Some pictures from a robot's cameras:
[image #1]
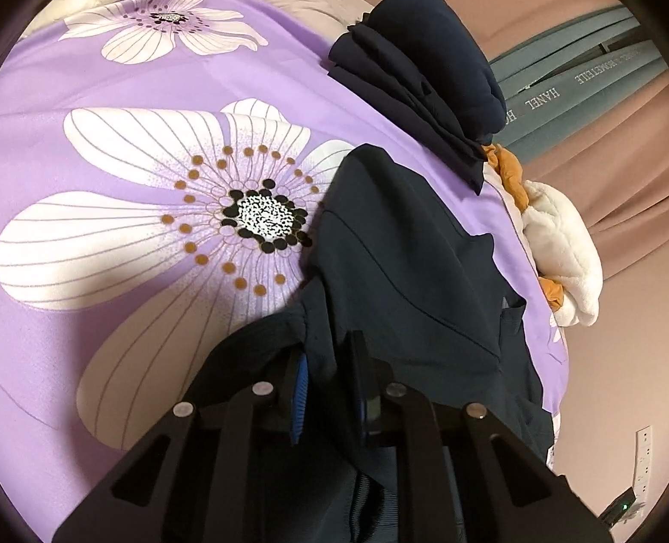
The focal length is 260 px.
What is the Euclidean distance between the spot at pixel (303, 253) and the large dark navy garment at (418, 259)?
About 7.4 centimetres.
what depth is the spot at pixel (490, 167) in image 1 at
About 49.6 centimetres.
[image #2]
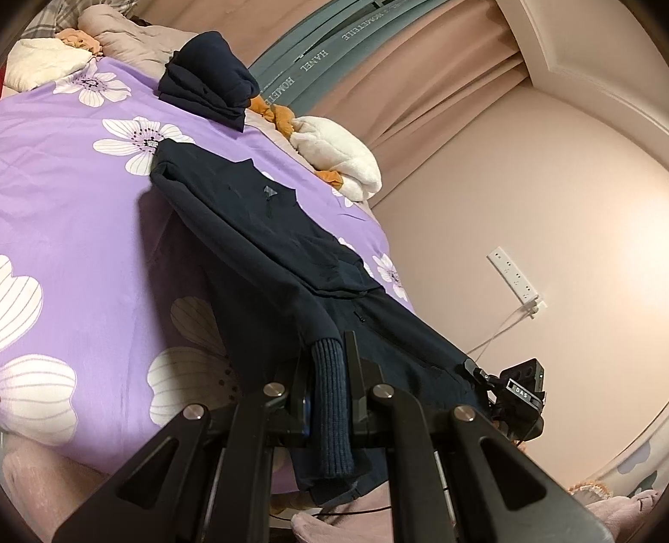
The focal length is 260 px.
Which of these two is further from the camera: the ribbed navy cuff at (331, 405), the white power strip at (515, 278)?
The white power strip.
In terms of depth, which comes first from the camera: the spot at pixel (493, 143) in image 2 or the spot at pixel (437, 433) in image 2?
The spot at pixel (437, 433) in image 2.
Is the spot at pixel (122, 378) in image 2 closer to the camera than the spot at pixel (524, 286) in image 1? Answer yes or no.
Yes.
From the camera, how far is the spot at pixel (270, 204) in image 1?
About 13.4 centimetres.
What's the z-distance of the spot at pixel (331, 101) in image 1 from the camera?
About 22.3 centimetres.
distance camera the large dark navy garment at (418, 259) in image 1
About 16.2 centimetres.
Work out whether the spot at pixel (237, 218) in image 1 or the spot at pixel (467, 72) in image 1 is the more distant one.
The spot at pixel (467, 72) in image 1.
